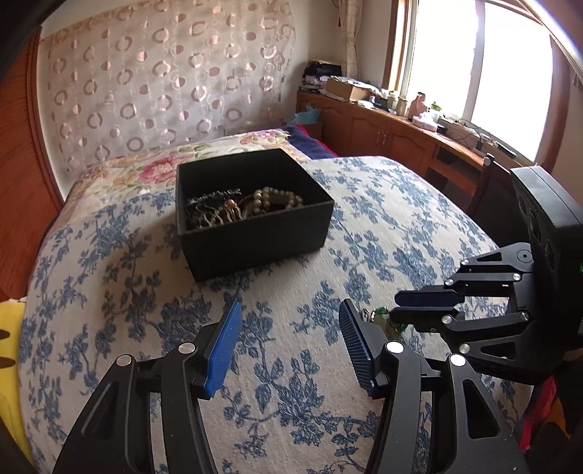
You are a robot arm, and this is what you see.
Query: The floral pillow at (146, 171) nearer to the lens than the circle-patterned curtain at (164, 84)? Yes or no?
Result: yes
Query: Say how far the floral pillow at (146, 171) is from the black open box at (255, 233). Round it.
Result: 110 centimetres
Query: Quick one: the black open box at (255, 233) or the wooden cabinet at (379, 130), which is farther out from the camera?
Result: the wooden cabinet
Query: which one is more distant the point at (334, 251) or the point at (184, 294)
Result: the point at (334, 251)
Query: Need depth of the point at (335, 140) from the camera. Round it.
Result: 169 centimetres
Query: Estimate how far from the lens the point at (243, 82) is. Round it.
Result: 157 centimetres
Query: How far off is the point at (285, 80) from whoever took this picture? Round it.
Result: 171 centimetres
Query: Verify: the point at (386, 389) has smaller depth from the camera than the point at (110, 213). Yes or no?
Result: yes
